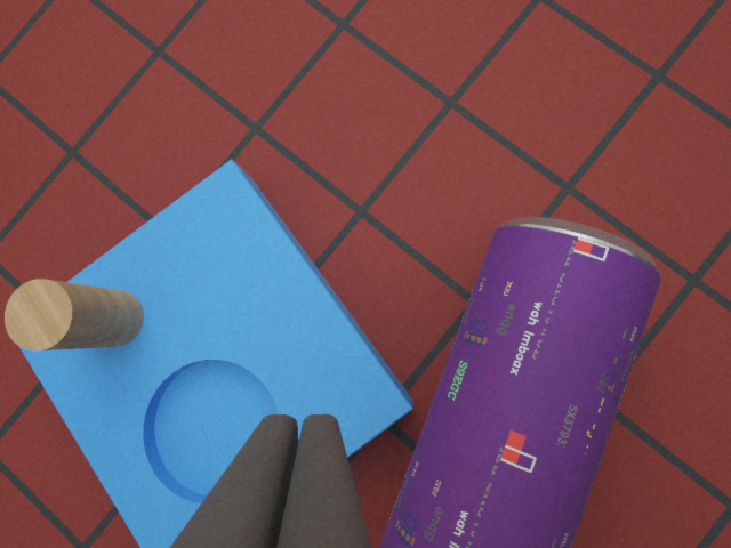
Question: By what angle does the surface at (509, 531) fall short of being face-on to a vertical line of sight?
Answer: 3°

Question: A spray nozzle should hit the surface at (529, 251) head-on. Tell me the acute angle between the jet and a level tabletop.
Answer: 51°

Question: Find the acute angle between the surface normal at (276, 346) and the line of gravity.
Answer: 0°

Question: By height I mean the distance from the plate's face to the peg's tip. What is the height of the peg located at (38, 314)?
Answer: 3.9 centimeters

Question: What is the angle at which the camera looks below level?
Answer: 82°

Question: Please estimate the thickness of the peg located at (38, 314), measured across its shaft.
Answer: 2.1 centimeters

